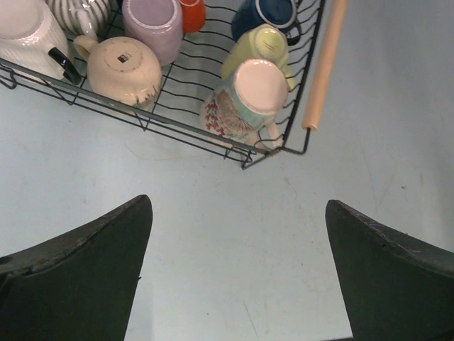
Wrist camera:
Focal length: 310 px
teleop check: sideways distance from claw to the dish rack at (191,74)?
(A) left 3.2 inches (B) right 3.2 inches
A
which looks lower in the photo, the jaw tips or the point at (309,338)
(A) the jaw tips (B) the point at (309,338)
B
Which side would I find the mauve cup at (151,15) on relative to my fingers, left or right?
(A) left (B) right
A
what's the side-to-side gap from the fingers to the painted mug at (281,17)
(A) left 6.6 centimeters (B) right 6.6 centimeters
B
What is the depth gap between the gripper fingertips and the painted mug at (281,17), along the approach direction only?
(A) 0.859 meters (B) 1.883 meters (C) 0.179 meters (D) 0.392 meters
D
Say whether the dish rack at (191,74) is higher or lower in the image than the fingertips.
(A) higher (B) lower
A
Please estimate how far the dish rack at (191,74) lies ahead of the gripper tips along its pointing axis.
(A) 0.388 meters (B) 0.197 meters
A
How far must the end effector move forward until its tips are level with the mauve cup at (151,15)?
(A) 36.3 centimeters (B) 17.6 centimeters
A
